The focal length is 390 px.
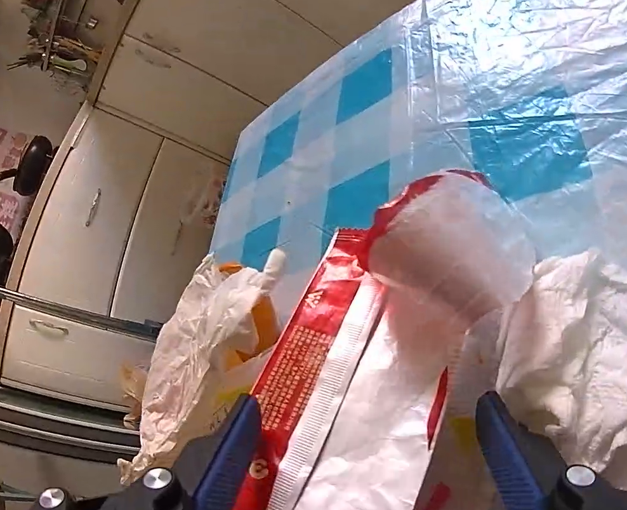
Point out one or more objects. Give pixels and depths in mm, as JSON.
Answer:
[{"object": "white crumpled tissue", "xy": [623, 373], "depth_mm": 80}]

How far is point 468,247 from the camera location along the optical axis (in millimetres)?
90

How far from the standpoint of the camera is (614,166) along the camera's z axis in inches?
4.40

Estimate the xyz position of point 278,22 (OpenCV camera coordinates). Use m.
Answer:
(-0.119, -0.659, 0.964)

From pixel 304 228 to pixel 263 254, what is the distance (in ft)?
0.167

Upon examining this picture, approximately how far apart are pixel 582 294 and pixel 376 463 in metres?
0.084

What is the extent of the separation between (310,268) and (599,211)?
0.171m

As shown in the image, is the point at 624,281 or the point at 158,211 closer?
the point at 624,281

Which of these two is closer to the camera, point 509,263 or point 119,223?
point 509,263

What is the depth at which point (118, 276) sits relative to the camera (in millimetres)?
1172

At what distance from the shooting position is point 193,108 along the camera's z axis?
4.257 feet

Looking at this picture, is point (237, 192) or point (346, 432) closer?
point (346, 432)

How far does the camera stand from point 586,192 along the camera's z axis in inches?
4.70

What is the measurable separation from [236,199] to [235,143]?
118.7cm

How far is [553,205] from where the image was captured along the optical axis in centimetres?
13.0

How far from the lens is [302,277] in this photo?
0.248 metres

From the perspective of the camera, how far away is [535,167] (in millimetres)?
141

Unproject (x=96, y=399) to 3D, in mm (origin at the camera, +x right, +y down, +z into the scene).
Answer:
(-678, 407, 1000)
